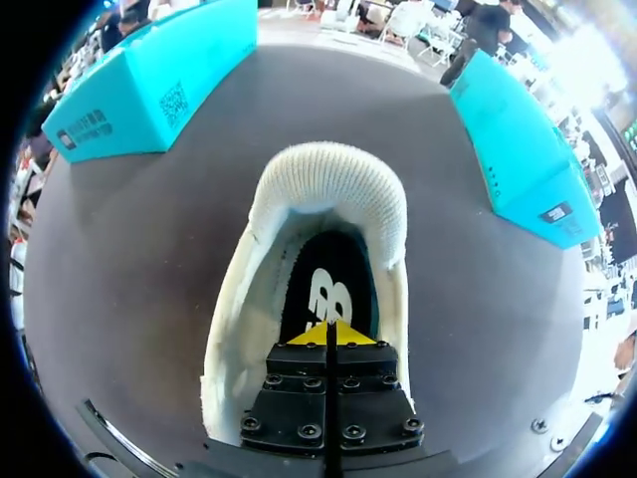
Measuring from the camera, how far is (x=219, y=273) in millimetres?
145

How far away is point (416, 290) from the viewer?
0.170 metres

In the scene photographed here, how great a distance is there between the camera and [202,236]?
151mm

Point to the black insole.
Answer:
(328,284)

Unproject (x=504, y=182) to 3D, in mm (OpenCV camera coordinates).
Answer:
(226, -82, 198)

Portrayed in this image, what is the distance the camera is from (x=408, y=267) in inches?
6.88

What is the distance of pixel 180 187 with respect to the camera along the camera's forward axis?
0.518ft

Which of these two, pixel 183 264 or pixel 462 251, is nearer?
pixel 183 264

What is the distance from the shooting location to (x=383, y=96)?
24.8 cm

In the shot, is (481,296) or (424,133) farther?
(424,133)

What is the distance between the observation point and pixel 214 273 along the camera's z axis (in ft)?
0.475

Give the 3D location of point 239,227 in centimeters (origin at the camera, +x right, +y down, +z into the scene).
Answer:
(-7.6, -1.4, 15.9)

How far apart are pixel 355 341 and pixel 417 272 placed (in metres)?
0.112

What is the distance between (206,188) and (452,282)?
0.817 feet

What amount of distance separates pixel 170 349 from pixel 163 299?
0.042 m

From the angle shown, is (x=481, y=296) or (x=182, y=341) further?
(x=481, y=296)

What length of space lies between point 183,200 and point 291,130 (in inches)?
5.11

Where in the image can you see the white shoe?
(328,189)

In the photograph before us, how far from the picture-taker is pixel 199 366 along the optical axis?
120mm
